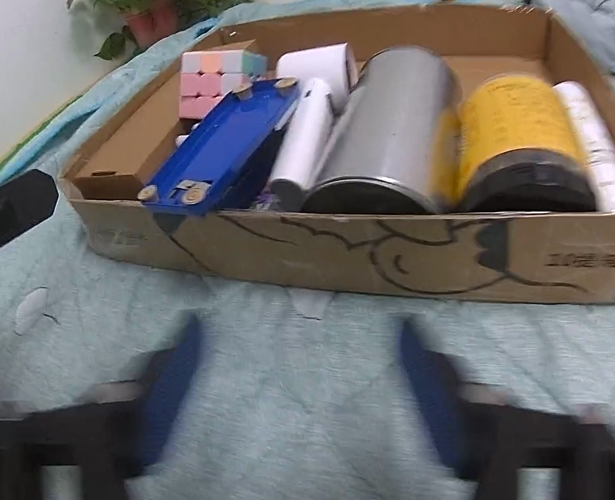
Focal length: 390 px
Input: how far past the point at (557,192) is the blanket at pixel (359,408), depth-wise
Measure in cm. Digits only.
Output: 3.7
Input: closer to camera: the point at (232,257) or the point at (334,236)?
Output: point at (334,236)
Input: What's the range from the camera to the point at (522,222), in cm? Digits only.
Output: 16.2
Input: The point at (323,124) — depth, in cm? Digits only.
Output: 26.1
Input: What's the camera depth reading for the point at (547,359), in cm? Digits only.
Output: 18.0
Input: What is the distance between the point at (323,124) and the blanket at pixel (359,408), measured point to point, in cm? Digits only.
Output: 18.6
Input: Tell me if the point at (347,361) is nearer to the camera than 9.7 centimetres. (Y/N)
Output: N.
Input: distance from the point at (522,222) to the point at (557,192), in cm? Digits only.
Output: 2.4
